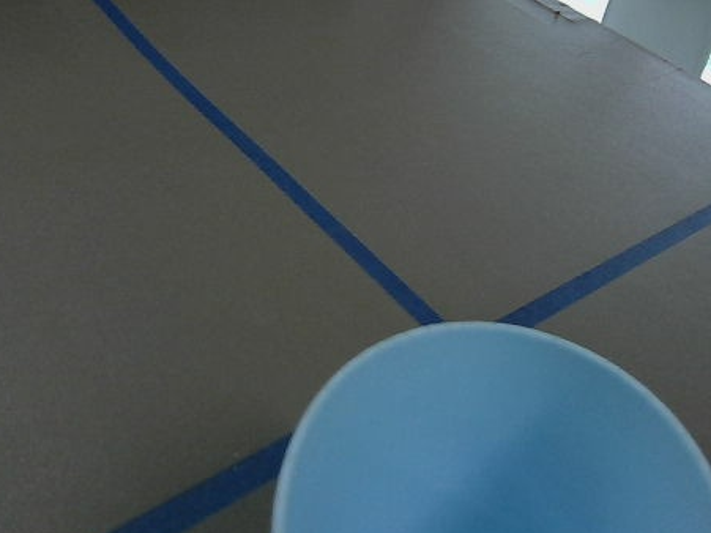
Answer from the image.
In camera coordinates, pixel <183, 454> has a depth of 0.217 m.
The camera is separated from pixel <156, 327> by 0.251 m.
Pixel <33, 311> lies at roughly 0.245 m from the camera.
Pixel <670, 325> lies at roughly 0.310 m from the camera.
